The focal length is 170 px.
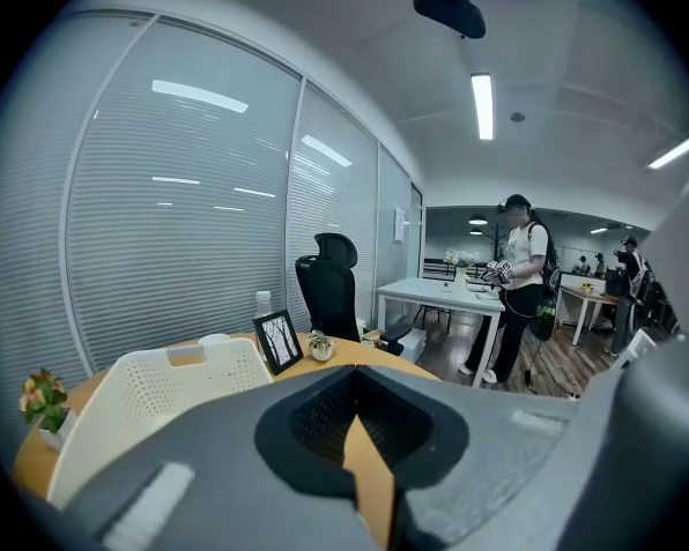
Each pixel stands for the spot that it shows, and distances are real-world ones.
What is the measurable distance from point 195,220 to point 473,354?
2115mm

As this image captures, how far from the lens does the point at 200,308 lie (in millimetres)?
663

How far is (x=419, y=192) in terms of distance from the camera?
2920 mm

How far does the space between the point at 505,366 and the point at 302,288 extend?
1.70 metres

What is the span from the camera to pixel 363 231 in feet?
5.23

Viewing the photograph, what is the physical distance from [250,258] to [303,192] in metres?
0.52

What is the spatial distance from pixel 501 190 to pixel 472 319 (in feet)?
7.74

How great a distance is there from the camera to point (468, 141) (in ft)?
7.62

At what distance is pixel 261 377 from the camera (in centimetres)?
23.0

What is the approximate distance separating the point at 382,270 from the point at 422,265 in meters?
1.78

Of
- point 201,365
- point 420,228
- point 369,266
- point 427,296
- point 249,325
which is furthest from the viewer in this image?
point 420,228

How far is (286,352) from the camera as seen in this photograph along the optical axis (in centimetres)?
44.1

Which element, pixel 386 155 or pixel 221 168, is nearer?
pixel 221 168

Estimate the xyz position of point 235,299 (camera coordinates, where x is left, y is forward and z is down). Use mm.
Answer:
(544, 792, 117)

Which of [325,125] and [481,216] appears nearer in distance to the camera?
[325,125]

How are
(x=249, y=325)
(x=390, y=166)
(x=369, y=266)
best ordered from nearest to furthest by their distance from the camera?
(x=249, y=325)
(x=369, y=266)
(x=390, y=166)

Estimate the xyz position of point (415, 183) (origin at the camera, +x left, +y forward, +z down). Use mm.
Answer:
(-1189, 2648, -1580)

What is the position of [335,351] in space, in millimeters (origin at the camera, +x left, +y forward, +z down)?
(28, 522, 240)

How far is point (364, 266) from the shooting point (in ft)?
5.45

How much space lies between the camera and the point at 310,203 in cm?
108.9

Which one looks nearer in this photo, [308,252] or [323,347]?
[323,347]

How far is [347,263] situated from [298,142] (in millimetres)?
856

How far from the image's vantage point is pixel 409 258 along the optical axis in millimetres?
2786
